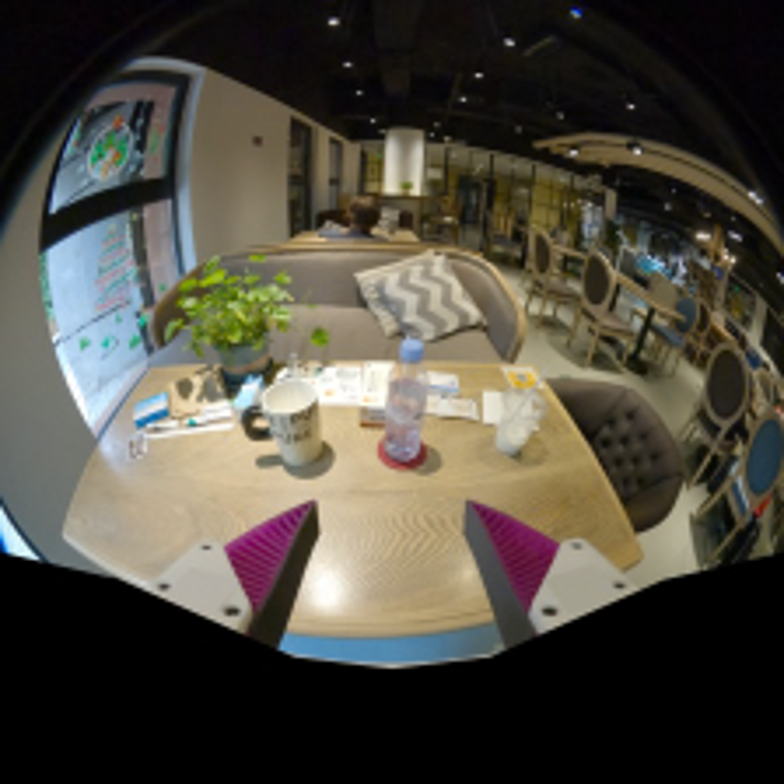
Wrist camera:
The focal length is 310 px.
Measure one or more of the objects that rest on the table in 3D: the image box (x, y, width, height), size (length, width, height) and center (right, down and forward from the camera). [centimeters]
- white mug: [242, 378, 80, 88]; [12.0, 9.2, 12.7]; [-17.8, 5.7, 49.6] cm

